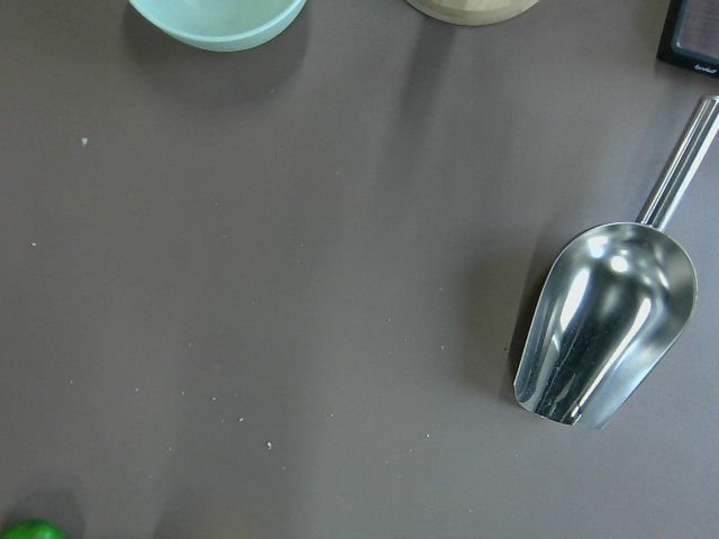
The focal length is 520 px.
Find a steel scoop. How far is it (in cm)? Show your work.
Pixel: (618, 297)
Edges: (592, 228), (693, 308)
Size in pixels = sqrt((693 - 592)^2 + (308 - 228)^2) = 129 px
Actual size ≈ 8.4 cm
Depth = focal length * actual size / size in pixels = 520 * 8.4 / 129 = 33.9 cm
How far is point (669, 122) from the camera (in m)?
0.383
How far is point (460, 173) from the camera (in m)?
0.379
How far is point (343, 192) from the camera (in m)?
0.377
